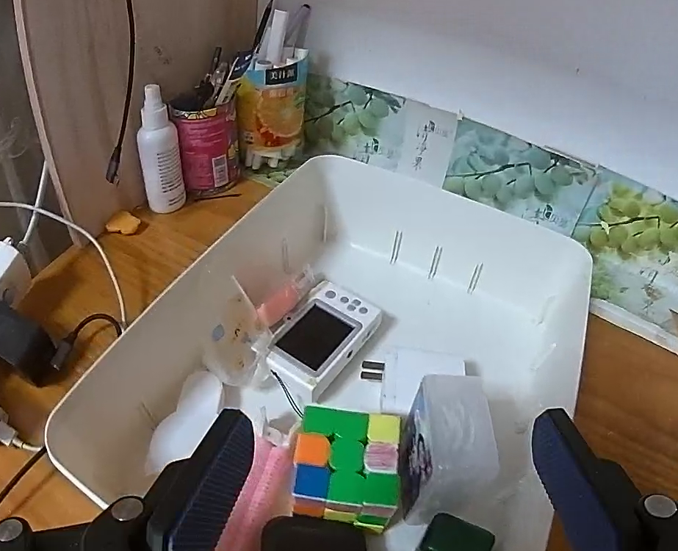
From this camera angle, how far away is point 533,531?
6.97 inches

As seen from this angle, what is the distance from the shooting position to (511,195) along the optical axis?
465mm

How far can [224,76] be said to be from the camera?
1.304 feet

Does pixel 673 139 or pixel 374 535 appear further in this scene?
pixel 673 139

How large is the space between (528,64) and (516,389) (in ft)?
0.99

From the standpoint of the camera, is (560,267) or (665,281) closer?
(560,267)

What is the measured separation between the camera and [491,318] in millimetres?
370

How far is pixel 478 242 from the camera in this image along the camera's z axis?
1.180ft

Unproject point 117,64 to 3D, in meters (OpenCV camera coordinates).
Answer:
(-0.210, -0.196, 0.352)

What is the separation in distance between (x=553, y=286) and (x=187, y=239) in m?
0.34

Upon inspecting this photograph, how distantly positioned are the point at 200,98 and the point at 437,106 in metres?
0.24

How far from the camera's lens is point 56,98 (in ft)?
1.02

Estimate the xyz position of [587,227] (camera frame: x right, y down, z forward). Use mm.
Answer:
(268, -55, 437)

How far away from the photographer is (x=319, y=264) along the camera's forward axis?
40.6 centimetres

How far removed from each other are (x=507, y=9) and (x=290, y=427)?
40.5 cm

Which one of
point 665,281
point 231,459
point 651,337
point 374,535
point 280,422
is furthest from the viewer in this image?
point 665,281

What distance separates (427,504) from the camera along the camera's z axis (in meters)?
0.21

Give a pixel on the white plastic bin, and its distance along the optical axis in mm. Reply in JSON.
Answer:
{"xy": [535, 549], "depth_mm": 164}
